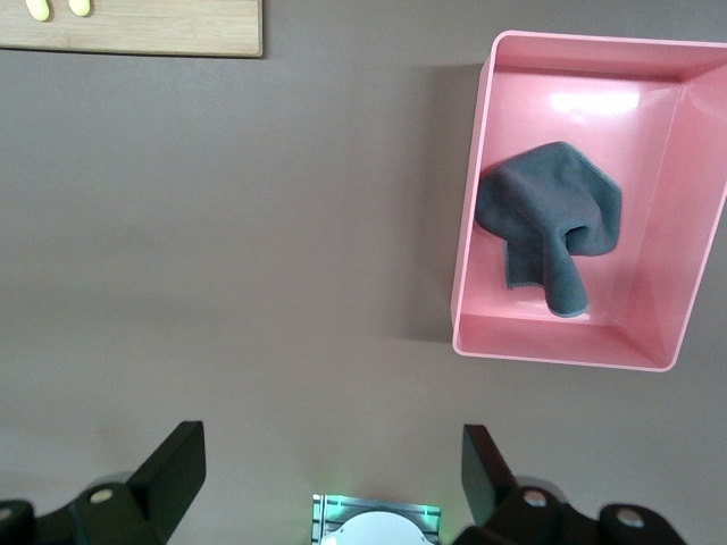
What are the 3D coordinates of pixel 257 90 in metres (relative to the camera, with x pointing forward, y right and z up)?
(0.508, -0.127, 0.214)

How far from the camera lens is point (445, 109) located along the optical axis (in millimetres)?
503

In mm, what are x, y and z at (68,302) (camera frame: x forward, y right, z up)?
(600, -410, -39)

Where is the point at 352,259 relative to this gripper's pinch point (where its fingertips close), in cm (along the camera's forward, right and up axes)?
(39.7, -0.7, 7.9)

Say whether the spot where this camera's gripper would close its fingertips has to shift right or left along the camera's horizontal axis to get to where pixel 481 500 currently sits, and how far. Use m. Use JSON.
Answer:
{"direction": "right", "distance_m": 0.043}

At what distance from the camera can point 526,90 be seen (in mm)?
493

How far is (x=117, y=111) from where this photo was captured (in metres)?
0.524

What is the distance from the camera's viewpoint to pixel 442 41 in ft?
1.585

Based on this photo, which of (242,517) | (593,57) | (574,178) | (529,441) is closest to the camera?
(593,57)

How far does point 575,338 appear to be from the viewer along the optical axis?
52.6 cm

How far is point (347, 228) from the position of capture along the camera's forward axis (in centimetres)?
55.0

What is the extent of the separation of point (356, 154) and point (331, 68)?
9.9cm

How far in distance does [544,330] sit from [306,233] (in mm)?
320

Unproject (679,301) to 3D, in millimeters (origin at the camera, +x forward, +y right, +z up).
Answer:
(466, 335, -29)

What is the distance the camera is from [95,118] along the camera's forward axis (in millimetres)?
527

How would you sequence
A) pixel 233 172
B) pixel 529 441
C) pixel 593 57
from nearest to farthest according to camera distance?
1. pixel 593 57
2. pixel 233 172
3. pixel 529 441

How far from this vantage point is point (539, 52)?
1.423ft

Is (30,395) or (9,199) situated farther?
(30,395)

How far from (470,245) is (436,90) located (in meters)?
0.188

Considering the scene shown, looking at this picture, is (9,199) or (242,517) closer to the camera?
(9,199)

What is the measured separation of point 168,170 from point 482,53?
395 mm

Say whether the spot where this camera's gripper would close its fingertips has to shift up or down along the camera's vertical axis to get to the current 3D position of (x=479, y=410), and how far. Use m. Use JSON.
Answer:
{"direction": "down", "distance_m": 0.130}

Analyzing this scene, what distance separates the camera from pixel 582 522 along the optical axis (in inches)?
4.05

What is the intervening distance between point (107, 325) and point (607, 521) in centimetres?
65.7

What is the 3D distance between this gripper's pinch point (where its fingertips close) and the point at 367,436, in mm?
503

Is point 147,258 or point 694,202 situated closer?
point 694,202

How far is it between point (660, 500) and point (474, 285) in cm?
43.6
